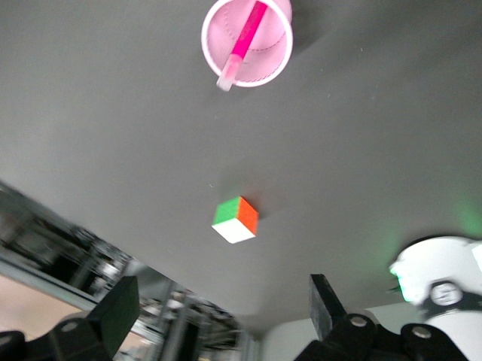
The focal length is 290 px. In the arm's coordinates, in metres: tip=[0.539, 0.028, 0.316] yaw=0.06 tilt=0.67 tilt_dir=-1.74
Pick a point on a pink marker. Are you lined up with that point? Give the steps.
Pink marker: at (235, 60)
Where the gripper would land if it went straight down: (276, 71)
Offset right in the picture ≈ -0.037 m
Offset up in the picture ≈ 0.048 m
Picture right, in the arm's axes = (cos(yaw), sin(yaw)) = (cos(0.06), sin(0.06)) = (0.998, 0.060)
Picture up, in the arm's axes = (-sin(yaw), cos(yaw)) = (-0.060, 0.998)
Move = offset right × picture right + offset up × picture up = -0.037 × (0.998, 0.060) + 0.048 × (-0.060, 0.998) = (-0.040, 0.046) m
New position = tip + move = (0.539, 0.028) + (-0.040, 0.046) = (0.499, 0.074) m
Length of the move = √((-0.040)² + 0.046²) = 0.061 m
Lined up (within 0.02 m)? 0.061 ≥ 0.02, so no
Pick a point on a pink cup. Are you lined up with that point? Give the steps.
Pink cup: at (266, 58)
Where the gripper would land if it went straight down: (276, 71)
Offset right in the picture ≈ -0.010 m
Offset up in the picture ≈ 0.029 m
Picture right, in the arm's axes = (cos(yaw), sin(yaw)) = (cos(0.06), sin(0.06)) = (0.998, 0.060)
Picture up, in the arm's axes = (-sin(yaw), cos(yaw)) = (-0.060, 0.998)
Move = offset right × picture right + offset up × picture up = -0.010 × (0.998, 0.060) + 0.029 × (-0.060, 0.998) = (-0.012, 0.028) m
New position = tip + move = (0.539, 0.028) + (-0.012, 0.028) = (0.527, 0.056) m
Length of the move = √((-0.012)² + 0.028²) = 0.030 m
Lined up (within 0.02 m)? 0.030 ≥ 0.02, so no
